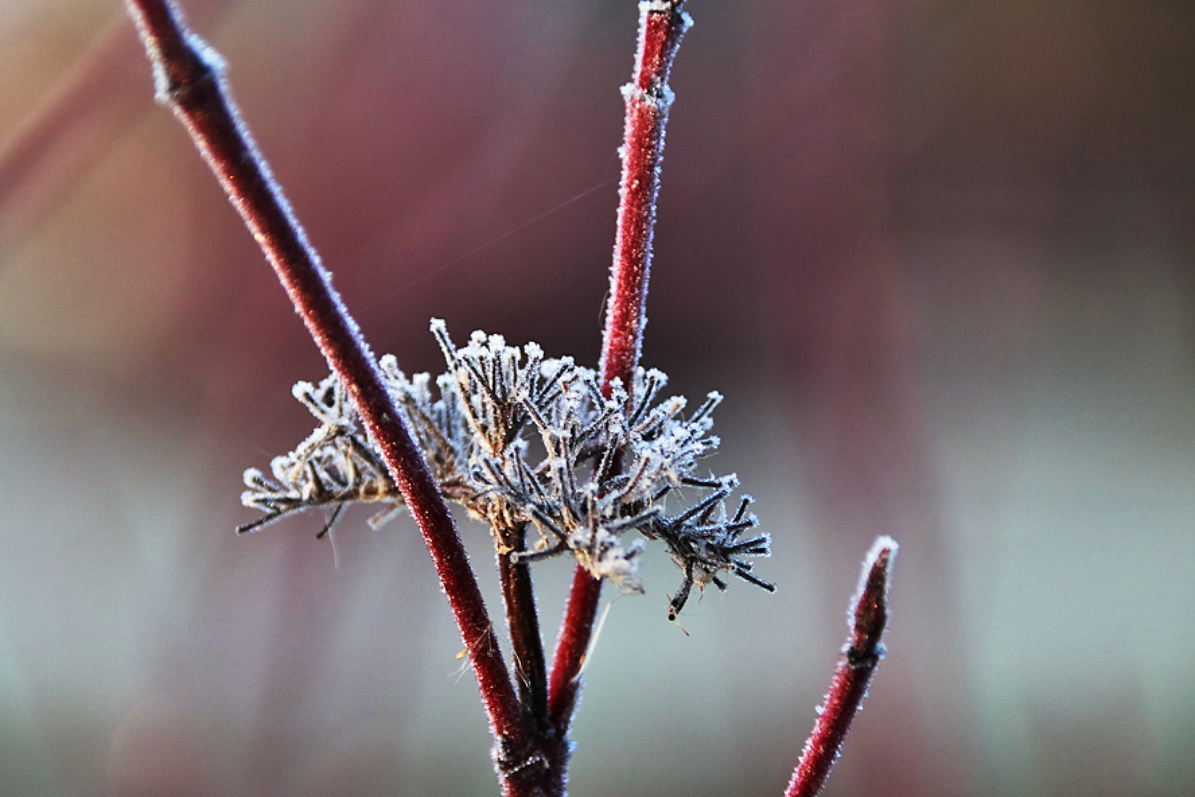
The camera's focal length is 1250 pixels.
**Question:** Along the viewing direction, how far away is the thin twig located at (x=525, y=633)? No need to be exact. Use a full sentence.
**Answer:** The image puts the thin twig located at (x=525, y=633) at a depth of 12 cm.

